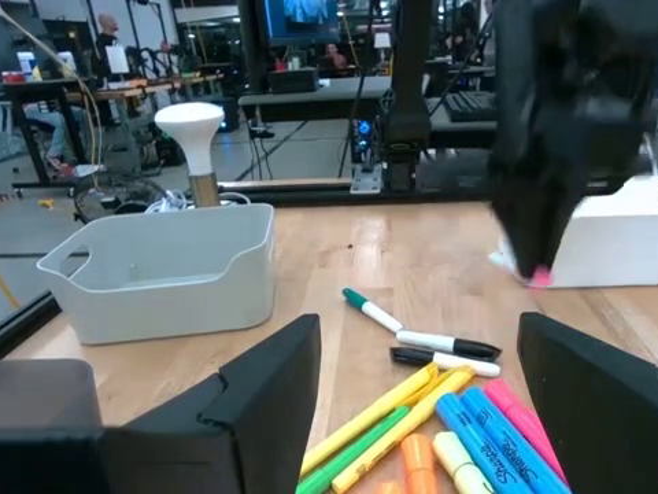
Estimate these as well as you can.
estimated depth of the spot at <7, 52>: 340.8 centimetres
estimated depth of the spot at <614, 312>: 38.6 centimetres
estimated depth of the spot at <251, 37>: 108.8 centimetres
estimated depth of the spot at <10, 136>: 391.6 centimetres
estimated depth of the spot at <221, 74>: 395.5 centimetres
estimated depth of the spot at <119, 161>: 359.9 centimetres
